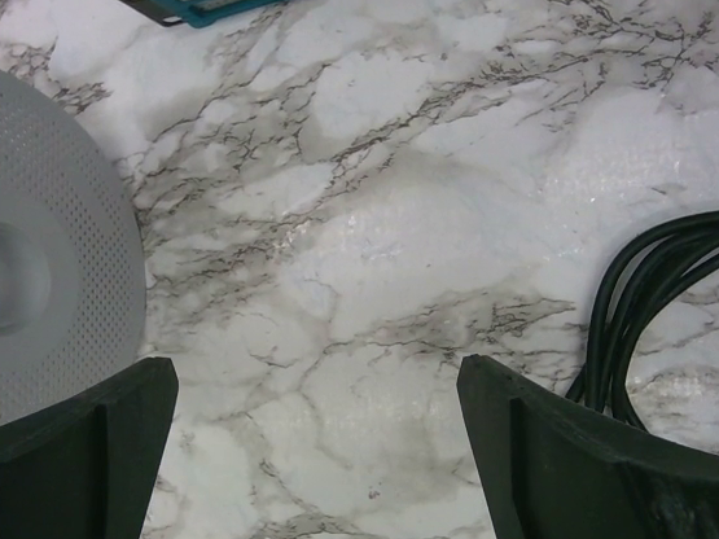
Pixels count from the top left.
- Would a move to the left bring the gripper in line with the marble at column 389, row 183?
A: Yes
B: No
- B: No
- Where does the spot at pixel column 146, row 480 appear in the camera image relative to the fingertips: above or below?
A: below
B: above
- A: below
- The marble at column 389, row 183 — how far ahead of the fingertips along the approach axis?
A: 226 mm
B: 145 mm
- B: 145 mm
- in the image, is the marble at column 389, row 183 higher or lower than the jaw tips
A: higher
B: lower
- A: higher
